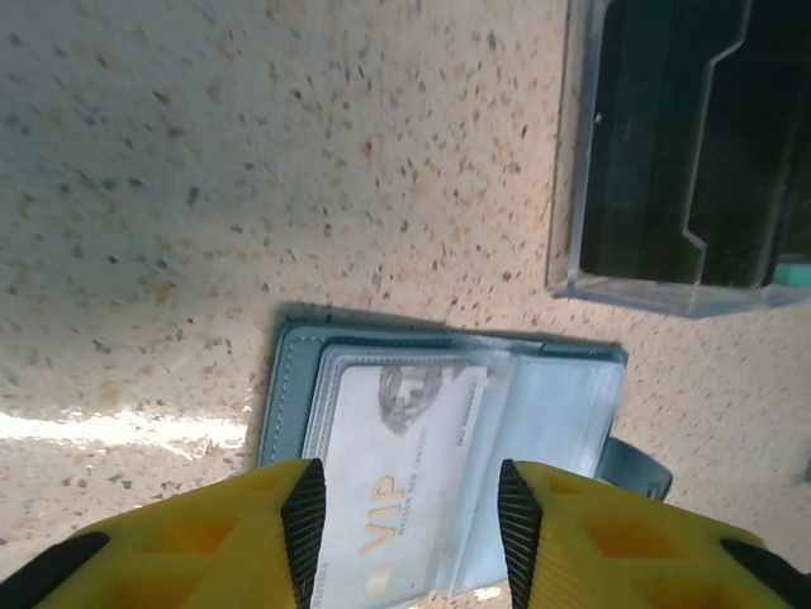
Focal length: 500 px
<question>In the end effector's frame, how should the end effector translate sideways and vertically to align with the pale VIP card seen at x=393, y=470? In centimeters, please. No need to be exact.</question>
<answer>The gripper should go 1cm left and 4cm down.</answer>
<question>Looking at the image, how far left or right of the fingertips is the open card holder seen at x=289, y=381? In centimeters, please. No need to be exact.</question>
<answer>Roughly 3cm left.</answer>
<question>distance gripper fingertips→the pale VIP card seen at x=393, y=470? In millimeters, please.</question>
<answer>I'd put it at 63mm.</answer>
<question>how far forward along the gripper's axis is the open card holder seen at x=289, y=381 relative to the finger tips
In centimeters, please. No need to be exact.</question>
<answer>Approximately 4cm.</answer>
